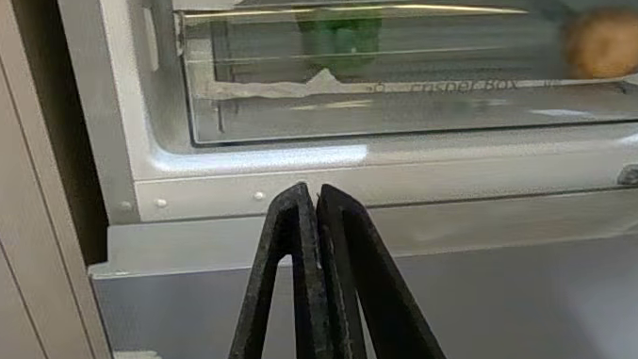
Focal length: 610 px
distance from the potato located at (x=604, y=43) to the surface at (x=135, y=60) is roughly 35.2 cm
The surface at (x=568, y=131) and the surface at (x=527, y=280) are 12.4 cm apart.
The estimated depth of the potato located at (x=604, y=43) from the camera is 49.0 cm.
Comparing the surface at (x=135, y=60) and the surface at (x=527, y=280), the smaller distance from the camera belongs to the surface at (x=135, y=60).
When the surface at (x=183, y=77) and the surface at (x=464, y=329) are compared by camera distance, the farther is the surface at (x=464, y=329).
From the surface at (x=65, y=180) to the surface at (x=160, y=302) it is 12.4 cm.
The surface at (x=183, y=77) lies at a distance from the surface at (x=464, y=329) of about 30.5 cm.
